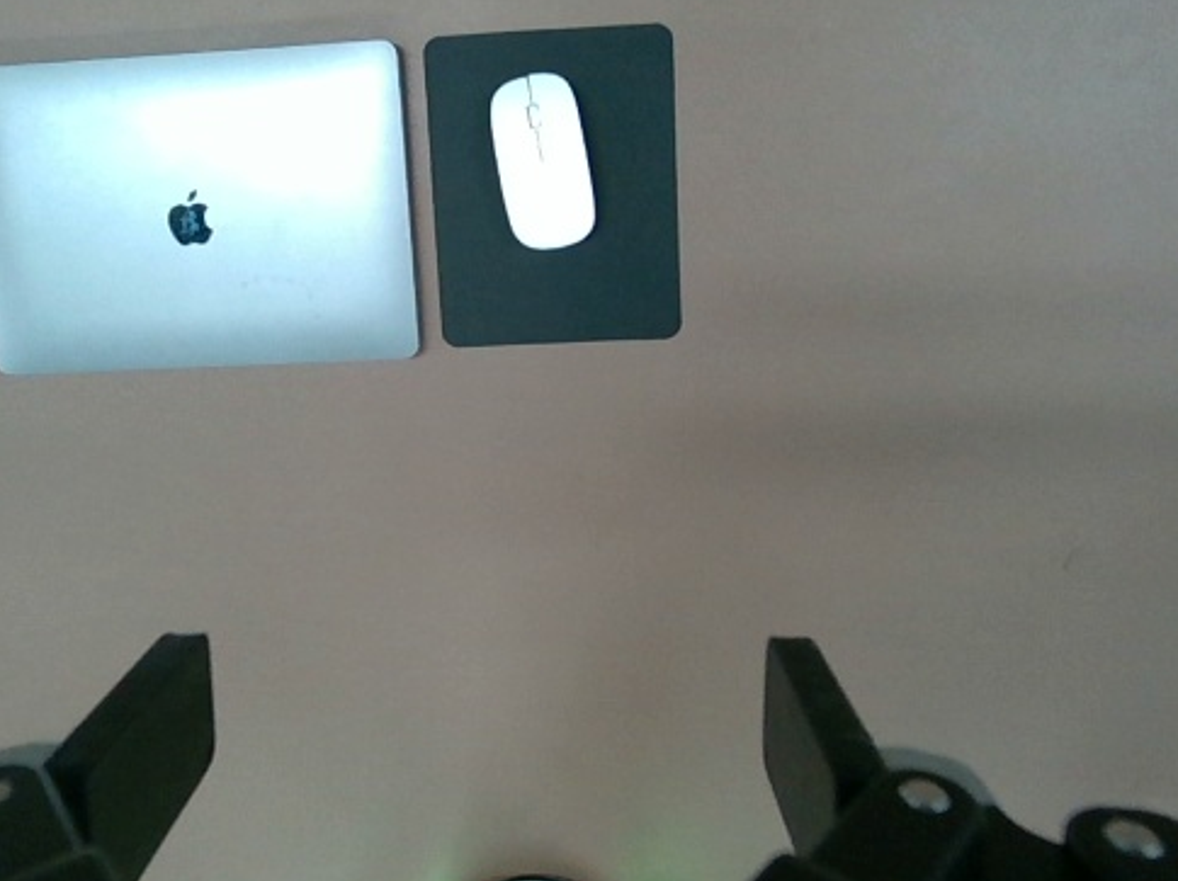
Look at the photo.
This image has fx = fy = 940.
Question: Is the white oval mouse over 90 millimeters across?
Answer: Nope.

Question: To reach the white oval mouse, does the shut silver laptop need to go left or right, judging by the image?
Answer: right

